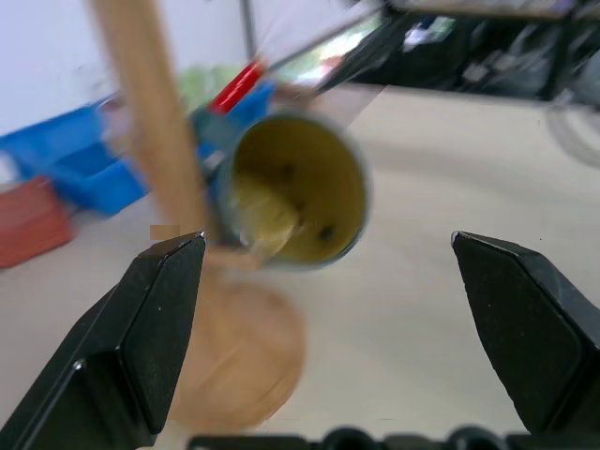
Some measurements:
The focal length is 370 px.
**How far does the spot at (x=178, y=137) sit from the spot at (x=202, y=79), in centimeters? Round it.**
41 centimeters

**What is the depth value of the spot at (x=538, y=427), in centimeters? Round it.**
7 centimeters

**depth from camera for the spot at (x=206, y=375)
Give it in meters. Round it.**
0.25 meters

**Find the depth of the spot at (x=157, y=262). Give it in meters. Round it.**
0.07 meters

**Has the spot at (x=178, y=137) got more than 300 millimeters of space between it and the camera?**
No

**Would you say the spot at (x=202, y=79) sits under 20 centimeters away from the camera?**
No

